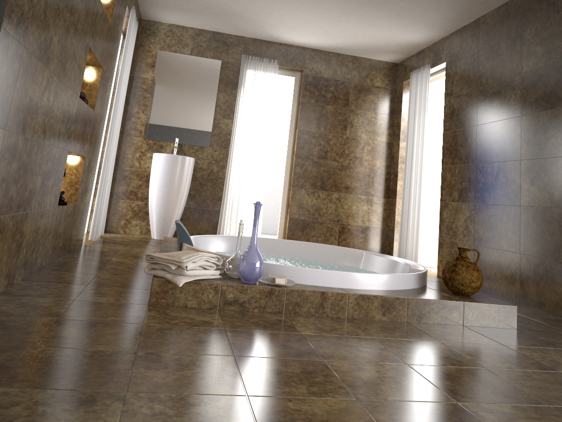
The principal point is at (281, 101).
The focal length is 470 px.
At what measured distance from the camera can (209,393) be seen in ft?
4.43

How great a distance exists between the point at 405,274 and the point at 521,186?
59.2 inches

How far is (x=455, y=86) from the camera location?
486cm

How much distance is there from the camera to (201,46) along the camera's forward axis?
582cm

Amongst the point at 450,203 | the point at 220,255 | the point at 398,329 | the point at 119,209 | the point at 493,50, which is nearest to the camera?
the point at 398,329

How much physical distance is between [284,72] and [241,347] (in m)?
4.50

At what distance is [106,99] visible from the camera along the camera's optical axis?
418cm

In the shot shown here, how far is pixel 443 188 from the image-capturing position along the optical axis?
189 inches

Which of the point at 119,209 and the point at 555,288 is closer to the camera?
the point at 555,288

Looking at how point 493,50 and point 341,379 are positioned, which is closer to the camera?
point 341,379

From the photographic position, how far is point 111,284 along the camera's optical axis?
8.54 feet

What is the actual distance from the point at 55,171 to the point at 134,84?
9.30 feet

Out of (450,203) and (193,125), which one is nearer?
(450,203)

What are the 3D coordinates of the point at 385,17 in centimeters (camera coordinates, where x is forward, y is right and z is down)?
(488, 107, -87)

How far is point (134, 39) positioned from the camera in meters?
5.09

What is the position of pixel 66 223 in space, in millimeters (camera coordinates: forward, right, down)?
(3339, -1509, 855)

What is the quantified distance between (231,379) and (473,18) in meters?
4.16

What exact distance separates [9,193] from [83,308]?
60 cm

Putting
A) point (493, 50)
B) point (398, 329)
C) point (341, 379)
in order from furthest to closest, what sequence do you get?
1. point (493, 50)
2. point (398, 329)
3. point (341, 379)

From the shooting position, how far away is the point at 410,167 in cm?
546

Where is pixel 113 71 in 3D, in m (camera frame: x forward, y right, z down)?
(4.33, -1.53, -0.28)

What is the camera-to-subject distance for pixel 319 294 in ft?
8.01

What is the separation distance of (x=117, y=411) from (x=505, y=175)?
3.56m
